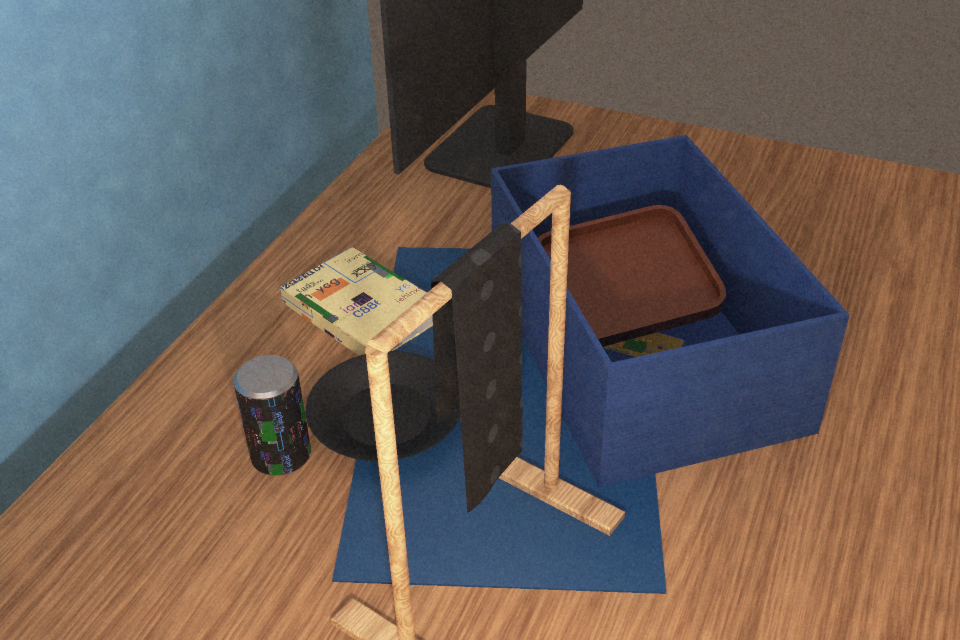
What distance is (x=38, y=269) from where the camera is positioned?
1258 millimetres

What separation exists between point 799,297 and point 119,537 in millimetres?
756

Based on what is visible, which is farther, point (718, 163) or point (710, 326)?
point (718, 163)

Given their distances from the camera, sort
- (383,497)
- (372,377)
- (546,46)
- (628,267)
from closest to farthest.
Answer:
1. (372,377)
2. (383,497)
3. (628,267)
4. (546,46)

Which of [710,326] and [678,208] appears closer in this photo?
[710,326]

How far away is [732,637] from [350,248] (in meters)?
0.713

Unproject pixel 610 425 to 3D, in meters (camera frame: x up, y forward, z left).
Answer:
(-0.106, 1.063, -0.131)

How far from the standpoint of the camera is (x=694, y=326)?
51.74 inches

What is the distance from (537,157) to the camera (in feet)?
5.329

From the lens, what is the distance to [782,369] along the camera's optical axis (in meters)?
1.087

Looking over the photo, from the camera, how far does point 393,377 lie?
124.5 cm

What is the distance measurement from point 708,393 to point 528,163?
0.388 m

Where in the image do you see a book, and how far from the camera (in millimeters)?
[353,299], 1332 millimeters

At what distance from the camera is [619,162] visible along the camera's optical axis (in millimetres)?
1336

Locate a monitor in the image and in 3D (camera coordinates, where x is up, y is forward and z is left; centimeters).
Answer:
[461,71], at (34.3, 146.3, 2.6)

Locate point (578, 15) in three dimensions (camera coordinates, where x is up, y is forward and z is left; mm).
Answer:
(1183, 4120, -383)

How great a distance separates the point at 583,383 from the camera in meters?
1.098

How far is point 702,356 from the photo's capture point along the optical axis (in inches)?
40.92

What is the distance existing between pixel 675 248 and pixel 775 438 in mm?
267
